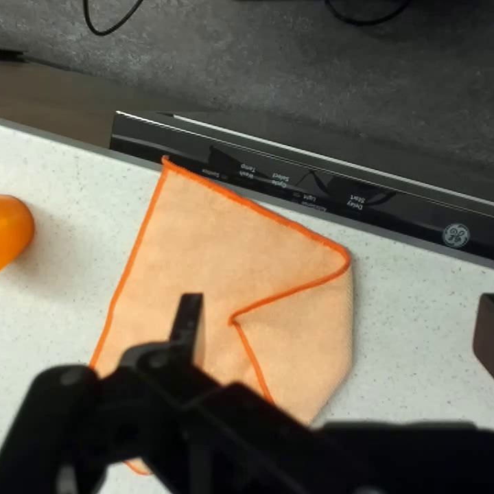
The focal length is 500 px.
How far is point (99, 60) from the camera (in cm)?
120.9
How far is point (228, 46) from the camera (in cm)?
112.4
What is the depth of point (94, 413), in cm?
10.7
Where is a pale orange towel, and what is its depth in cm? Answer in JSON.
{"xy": [219, 249], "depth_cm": 40.2}
